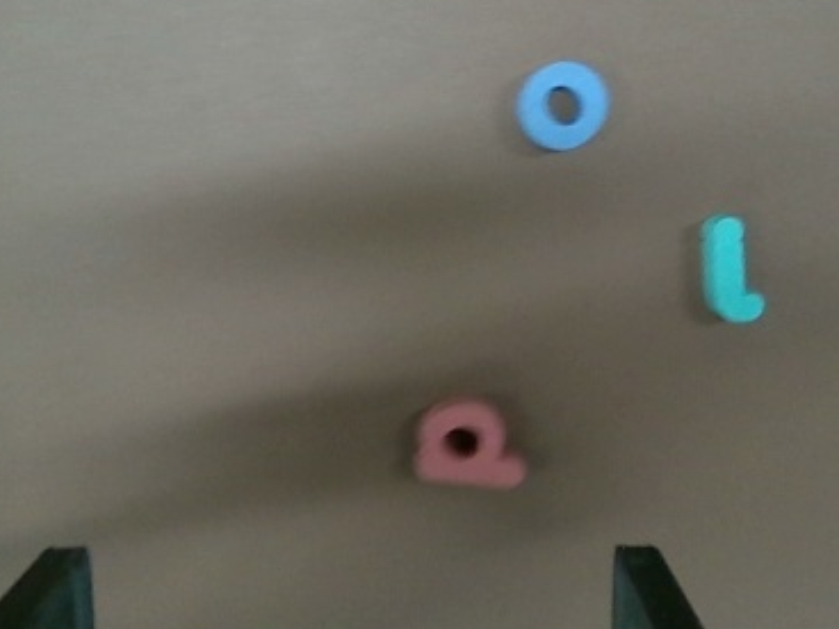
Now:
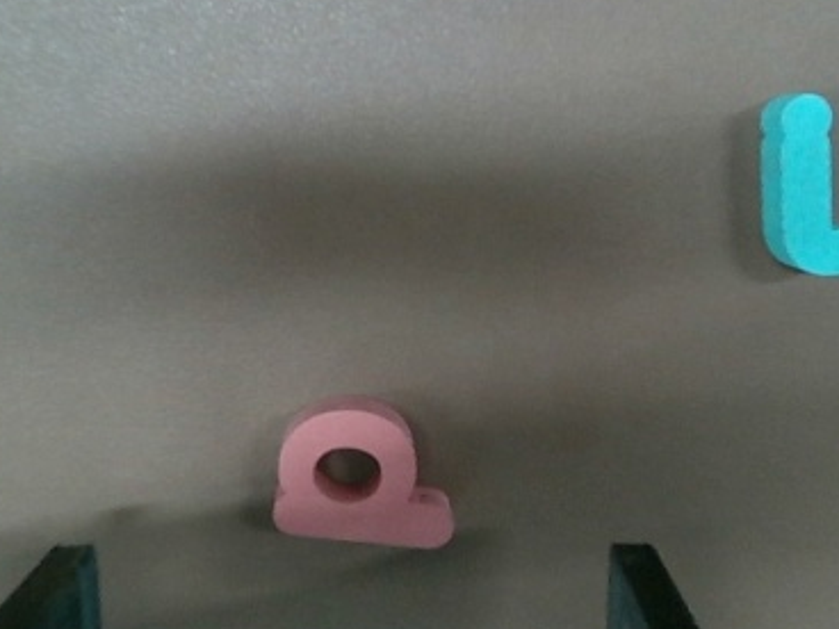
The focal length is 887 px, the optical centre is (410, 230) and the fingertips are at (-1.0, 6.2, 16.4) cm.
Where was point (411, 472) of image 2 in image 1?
[499, 443]
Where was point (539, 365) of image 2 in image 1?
[573, 375]
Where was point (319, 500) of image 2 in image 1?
[443, 458]
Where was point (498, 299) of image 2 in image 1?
[548, 335]
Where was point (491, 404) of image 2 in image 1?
[545, 399]
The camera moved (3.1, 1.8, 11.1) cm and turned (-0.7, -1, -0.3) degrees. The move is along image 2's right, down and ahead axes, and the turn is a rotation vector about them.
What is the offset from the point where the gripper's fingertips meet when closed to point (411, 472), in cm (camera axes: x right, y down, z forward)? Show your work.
Same point in image 1: (499, 443)
Lens distortion: small
With the camera's turn undone = (499, 443) rotated by (0.7, 1, 0.3) degrees = (513, 432)
Shift in x = 513 - 411 = 102 px
Pixels from centre = 513 - 410 = 103 px
Depth = (focal length × move right - pixels from centre × move ahead) / shift = (887 × 3.1 - 103 × 11.1) / 102 = (2749.7 - 1143.3) / 102 = 1606.4 / 102 = 15.7 cm
Right of the camera = (x - centre x) × depth / focal length = (411 - 410) × 15.7 / 887 = 0.0 cm
Down from the camera = (y - centre y) × depth / focal length = (472 - 230) × 15.7 / 887 = 4.3 cm
Offset = (right, down, depth) - fingertips = (0.0, 4.3, 15.7) - (-1.0, 6.2, 16.4) = (1.0, -1.9, -0.7) cm
Between the fingers? no
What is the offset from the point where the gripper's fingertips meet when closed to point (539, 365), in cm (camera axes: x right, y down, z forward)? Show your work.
Same point in image 1: (573, 375)
Lens distortion: small
With the camera's turn undone = (573, 375) rotated by (0.7, 1, 0.3) degrees = (588, 365)
Shift in x = 588 - 539 = 49 px
Pixels from centre = 588 - 410 = 178 px
Depth = (focal length × move right - pixels from centre × move ahead) / shift = (887 × 3.1 - 178 × 11.1) / 49 = (2749.7 - 1975.8) / 49 = 773.9 / 49 = 15.8 cm
Right of the camera = (x - centre x) × depth / focal length = (539 - 410) × 15.8 / 887 = 2.3 cm
Down from the camera = (y - centre y) × depth / focal length = (365 - 230) × 15.8 / 887 = 2.4 cm
Offset = (right, down, depth) - fingertips = (2.3, 2.4, 15.8) - (-1.0, 6.2, 16.4) = (3.3, -3.8, -0.6) cm
Between the fingers? no
